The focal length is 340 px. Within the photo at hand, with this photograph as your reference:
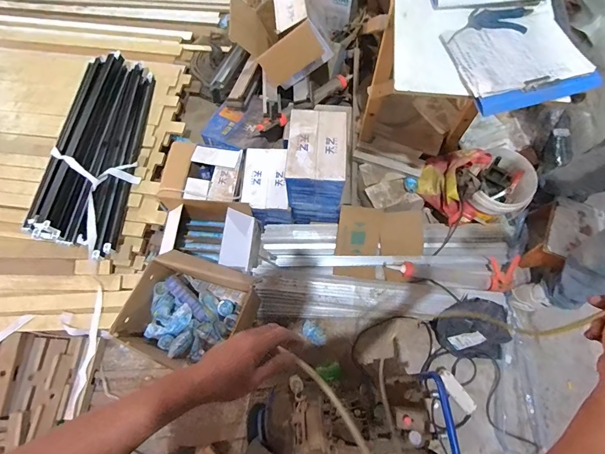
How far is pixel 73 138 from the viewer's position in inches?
60.30

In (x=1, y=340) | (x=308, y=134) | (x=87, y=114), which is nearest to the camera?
(x=308, y=134)

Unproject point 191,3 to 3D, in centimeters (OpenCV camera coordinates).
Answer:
(-76.6, -153.9, 230.7)

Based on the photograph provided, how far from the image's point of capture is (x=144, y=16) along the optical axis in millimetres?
2310

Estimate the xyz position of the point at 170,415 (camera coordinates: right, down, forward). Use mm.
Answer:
(-156, 224, 398)

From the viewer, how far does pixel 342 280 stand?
1465mm

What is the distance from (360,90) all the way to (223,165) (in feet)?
2.402

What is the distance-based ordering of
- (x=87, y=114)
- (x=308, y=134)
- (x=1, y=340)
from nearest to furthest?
(x=308, y=134), (x=1, y=340), (x=87, y=114)

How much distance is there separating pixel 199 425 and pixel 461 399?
1.057 meters

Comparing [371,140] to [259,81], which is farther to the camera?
[259,81]

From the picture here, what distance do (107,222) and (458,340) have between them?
5.205ft

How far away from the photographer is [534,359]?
1.421 m

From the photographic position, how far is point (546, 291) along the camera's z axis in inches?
56.91

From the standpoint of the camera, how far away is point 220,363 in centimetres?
43.3

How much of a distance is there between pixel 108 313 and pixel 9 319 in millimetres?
439

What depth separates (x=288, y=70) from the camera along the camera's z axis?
1416mm

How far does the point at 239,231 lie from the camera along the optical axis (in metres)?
1.376

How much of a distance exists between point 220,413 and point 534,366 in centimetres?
132.1

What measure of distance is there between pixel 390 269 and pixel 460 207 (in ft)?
1.284

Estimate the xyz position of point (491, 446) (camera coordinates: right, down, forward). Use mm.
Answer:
(742, 861, 1315)

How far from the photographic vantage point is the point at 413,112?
5.043 ft

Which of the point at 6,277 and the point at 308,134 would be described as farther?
the point at 6,277

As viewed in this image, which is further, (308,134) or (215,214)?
(215,214)
